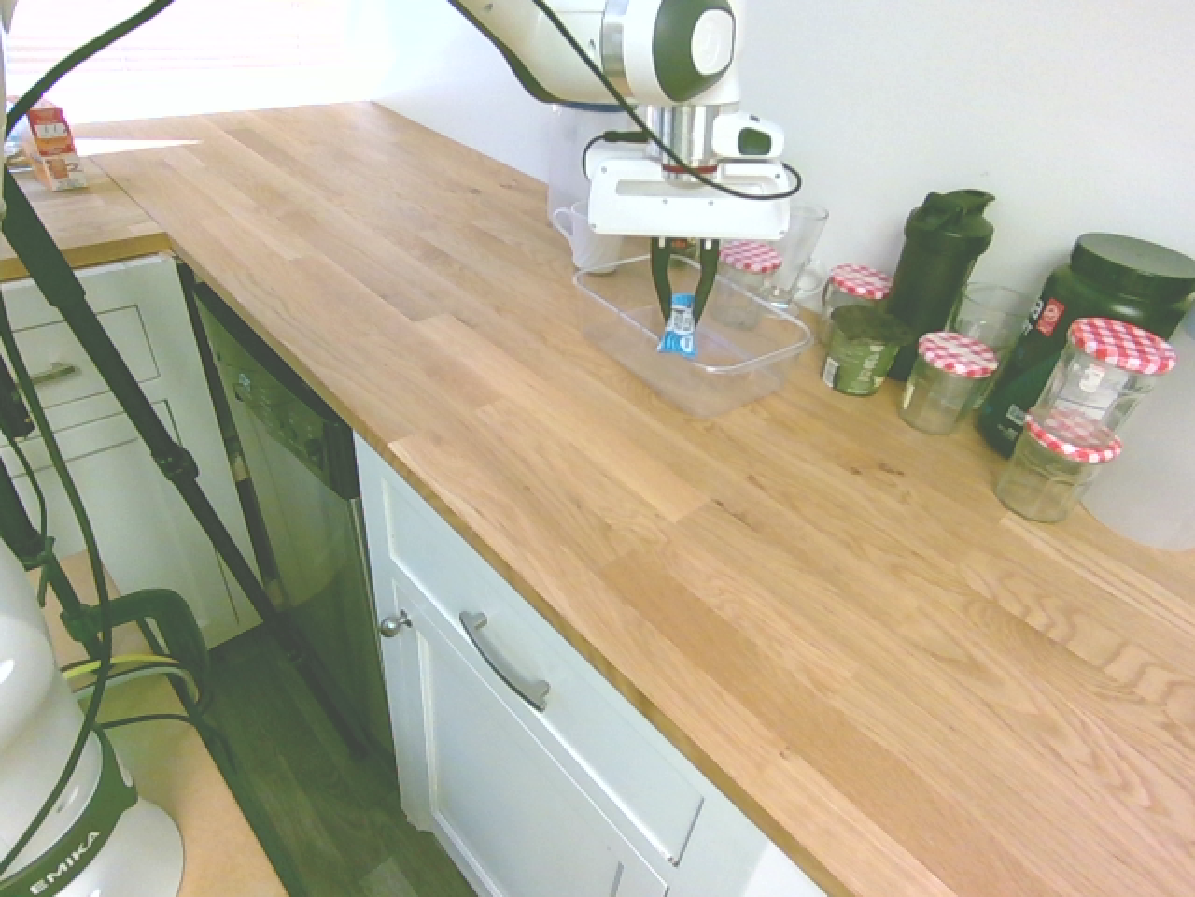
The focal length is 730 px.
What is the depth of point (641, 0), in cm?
53.0
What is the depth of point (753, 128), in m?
0.646
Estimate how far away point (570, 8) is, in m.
0.560
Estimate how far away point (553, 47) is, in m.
0.576
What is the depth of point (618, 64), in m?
0.555
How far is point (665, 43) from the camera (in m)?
0.531
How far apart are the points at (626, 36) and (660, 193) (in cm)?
17.8
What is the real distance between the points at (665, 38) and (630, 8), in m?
0.036
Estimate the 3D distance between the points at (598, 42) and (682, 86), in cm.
7.2
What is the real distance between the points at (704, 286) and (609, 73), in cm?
24.3
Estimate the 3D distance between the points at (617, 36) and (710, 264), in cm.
24.8
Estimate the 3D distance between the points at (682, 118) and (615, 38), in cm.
11.4
